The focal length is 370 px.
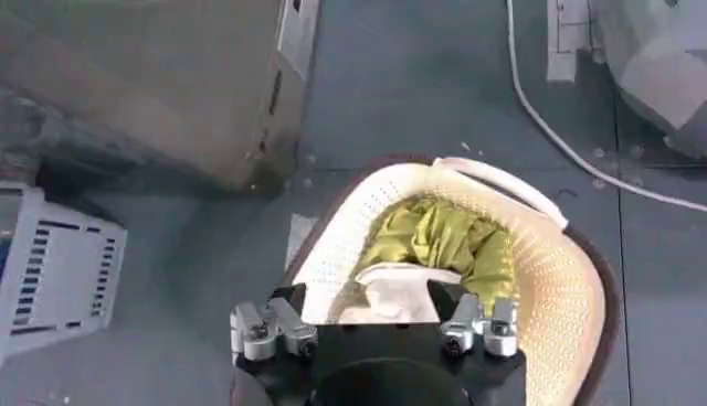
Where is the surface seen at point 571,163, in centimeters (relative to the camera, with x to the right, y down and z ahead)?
(31.3, -6.3, 52.3)

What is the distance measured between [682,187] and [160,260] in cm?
84.4

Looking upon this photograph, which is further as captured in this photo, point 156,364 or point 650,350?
point 156,364

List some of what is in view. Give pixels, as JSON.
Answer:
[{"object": "cream woven basket", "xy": [559, 292]}]

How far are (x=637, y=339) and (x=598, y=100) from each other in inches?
13.02

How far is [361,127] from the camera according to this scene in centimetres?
62.6

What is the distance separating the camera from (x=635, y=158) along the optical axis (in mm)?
501

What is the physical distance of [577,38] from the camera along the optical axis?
0.551 metres

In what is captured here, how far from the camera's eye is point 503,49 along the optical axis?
22.84 inches

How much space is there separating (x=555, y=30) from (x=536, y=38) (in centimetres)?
2.8

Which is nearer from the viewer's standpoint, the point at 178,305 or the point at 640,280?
the point at 640,280

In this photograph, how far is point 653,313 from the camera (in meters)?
0.462

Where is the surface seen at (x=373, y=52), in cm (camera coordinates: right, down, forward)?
(3.5, -27.6, 64.6)

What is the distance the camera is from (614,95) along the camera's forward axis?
1.718ft

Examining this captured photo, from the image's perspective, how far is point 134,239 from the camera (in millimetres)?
728

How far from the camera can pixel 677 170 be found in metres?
0.483

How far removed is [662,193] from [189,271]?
2.478 ft

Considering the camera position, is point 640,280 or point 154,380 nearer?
point 640,280
